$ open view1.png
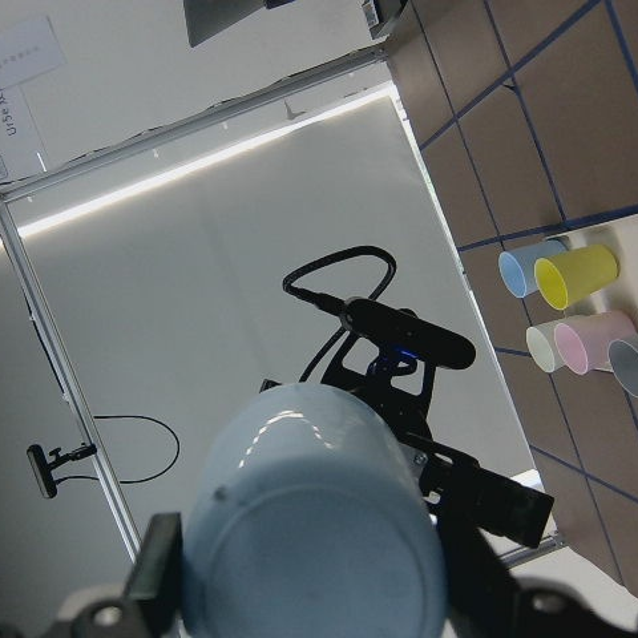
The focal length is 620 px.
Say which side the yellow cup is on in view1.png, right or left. right
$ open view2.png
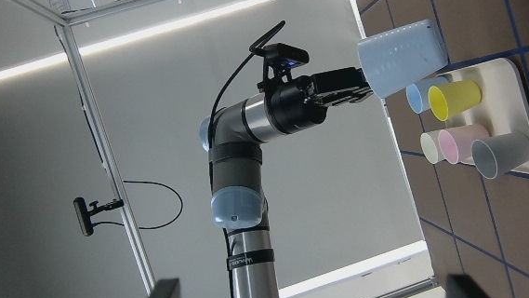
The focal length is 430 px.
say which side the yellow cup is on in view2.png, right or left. right
